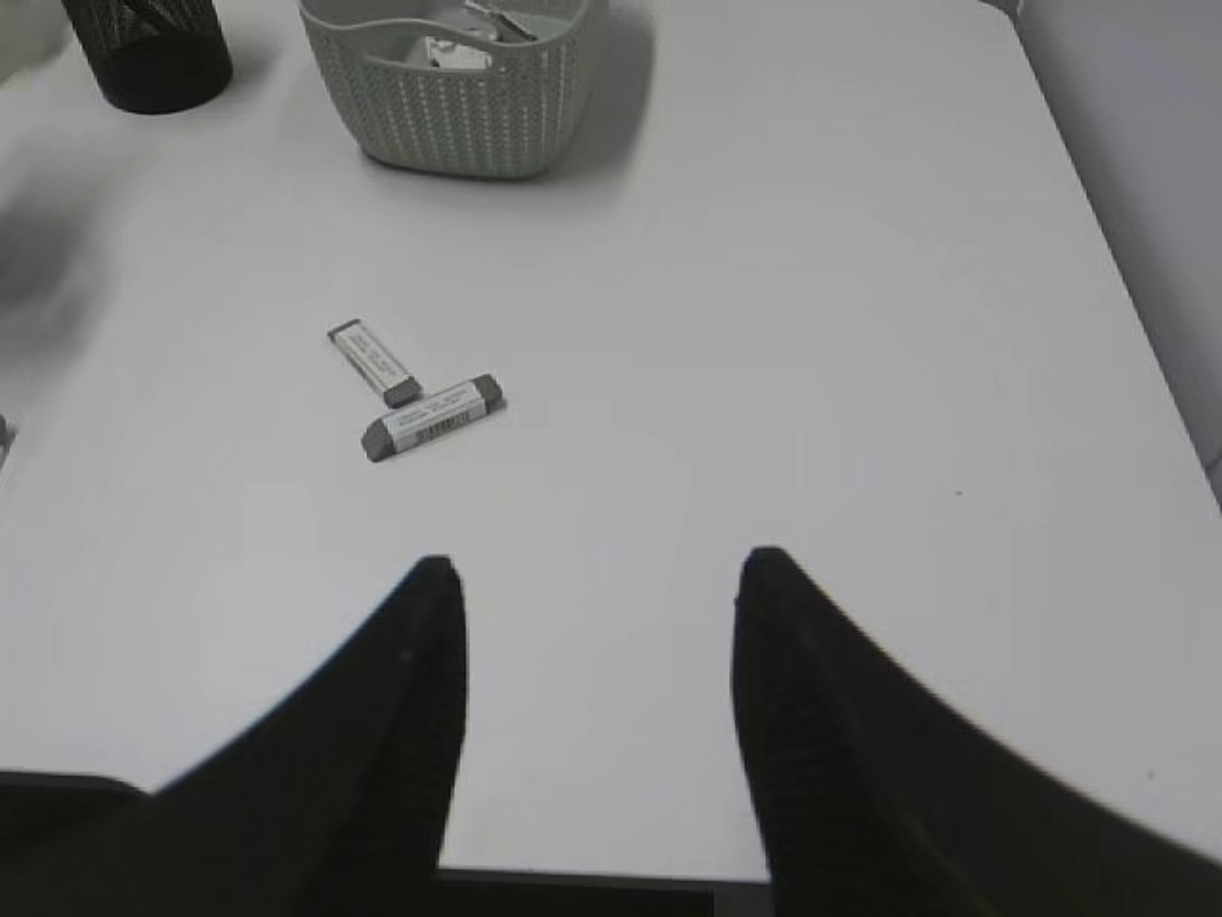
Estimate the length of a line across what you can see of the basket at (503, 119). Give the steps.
True span ≈ 13.8 cm
Edges: (329, 89), (590, 89)
Apparent span = 590 - 329 = 261 px
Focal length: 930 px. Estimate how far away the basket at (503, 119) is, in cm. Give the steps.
Distance = focal length · true span / apparent span = 930 · 13.8 / 261 = 49.2 cm
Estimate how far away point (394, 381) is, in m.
0.424
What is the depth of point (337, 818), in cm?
6.7
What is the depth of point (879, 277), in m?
0.490
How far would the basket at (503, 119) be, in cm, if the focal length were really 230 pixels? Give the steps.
Distance = focal length · true span / apparent span = 230 · 13.8 / 261 = 12.2 cm
